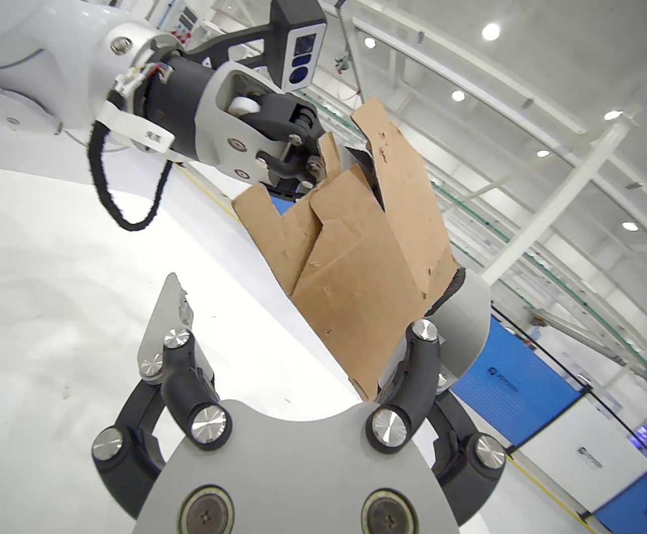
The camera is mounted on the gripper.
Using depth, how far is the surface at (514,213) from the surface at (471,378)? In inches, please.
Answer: Around 120.0 in, point to point.
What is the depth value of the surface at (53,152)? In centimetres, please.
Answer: It's roughly 154.3 cm from the lens.
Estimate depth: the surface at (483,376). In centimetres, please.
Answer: 245.9 cm.
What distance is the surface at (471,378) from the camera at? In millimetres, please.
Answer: Around 2493 mm.
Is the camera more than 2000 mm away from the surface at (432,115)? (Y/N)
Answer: Y
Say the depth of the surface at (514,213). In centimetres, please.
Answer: Maybe 394.2 cm.
